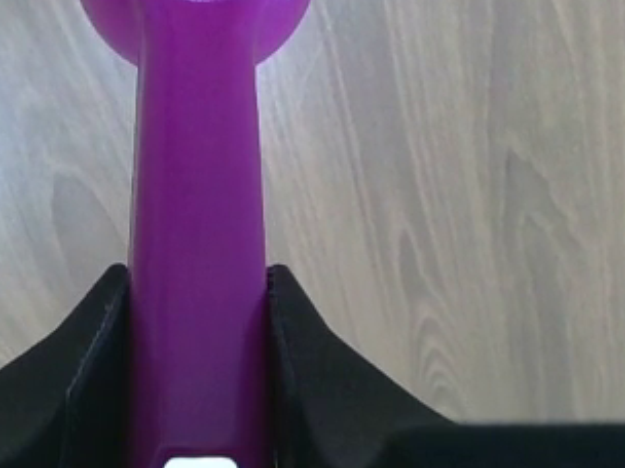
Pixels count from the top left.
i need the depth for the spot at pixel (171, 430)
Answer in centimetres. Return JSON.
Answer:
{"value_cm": 11.5}
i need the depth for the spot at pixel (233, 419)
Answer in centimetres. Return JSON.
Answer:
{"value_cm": 11.8}
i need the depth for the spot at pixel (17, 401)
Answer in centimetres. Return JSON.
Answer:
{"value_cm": 8.4}
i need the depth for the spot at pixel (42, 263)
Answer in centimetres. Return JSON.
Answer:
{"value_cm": 35.9}
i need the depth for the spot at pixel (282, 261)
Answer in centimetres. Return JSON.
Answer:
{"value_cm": 39.3}
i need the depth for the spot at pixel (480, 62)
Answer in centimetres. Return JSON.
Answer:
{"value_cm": 36.4}
